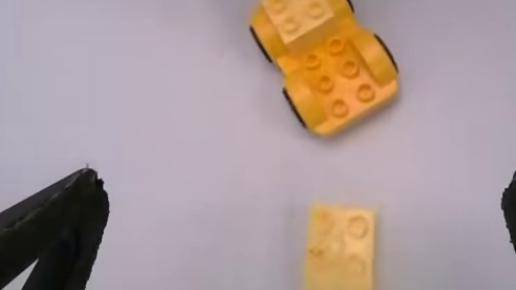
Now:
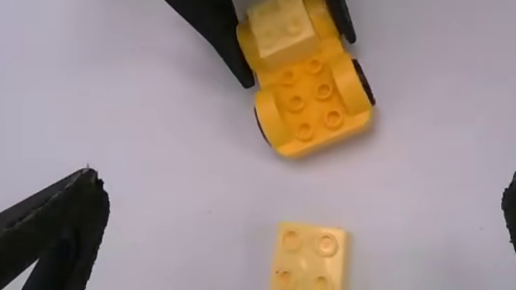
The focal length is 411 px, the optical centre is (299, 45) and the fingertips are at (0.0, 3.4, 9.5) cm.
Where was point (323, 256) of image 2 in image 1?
[354, 237]
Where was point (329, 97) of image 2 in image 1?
[356, 72]
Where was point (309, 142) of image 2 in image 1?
[344, 118]
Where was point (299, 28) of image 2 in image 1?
[319, 11]
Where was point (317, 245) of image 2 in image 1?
[349, 227]
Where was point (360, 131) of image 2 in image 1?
[387, 102]
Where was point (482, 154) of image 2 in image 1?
[503, 137]
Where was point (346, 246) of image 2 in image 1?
[376, 227]
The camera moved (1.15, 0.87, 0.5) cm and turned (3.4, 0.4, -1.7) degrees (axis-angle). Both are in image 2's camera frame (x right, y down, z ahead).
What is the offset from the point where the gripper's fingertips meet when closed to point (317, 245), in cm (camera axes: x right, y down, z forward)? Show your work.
Match in image 1: (349, 227)
Lens distortion: small
Corrected for the turn = (349, 227) rotated by (-3.4, -0.4, 1.7) degrees = (342, 258)
Disparity in x = 342 − 317 = 25 px
Pixels from centre = 342 − 299 = 43 px
Depth = (focal length × move right − pixels from centre × move ahead) / disparity = (411 × 1.15 − 43 × 0.5) / 25 = (472.65 − 21.5) / 25 = 451.15 / 25 = 18.0 cm
Right of the camera = (x − centre x) × depth / focal length = (317 − 299) × 18.0 / 411 = 0.8 cm
Down from the camera = (y − centre y) × depth / focal length = (245 − 45) × 18.0 / 411 = 8.8 cm
Offset = (right, down, depth) − fingertips = (0.8, 8.8, 18.0) − (0.0, 3.4, 9.5) = (0.8, 5.4, 8.5) cm
Between the fingers? no
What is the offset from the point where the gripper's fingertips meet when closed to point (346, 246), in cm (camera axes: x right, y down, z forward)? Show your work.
Match in image 1: (376, 227)
Lens distortion: small
Corrected for the turn = (376, 227) rotated by (-3.4, -0.4, 1.7) degrees = (369, 259)
Disparity in x = 369 − 346 = 23 px
Pixels from centre = 369 − 299 = 70 px
Depth = (focal length × move right − pixels from centre × move ahead) / disparity = (411 × 1.15 − 70 × 0.5) / 23 = (472.65 − 35) / 23 = 437.65 / 23 = 19.0 cm
Right of the camera = (x − centre x) × depth / focal length = (346 − 299) × 19.0 / 411 = 2.2 cm
Down from the camera = (y − centre y) × depth / focal length = (246 − 45) × 19.0 / 411 = 9.3 cm
Offset = (right, down, depth) − fingertips = (2.2, 9.3, 19.0) − (0.0, 3.4, 9.5) = (2.2, 5.9, 9.5) cm
Between the fingers? no
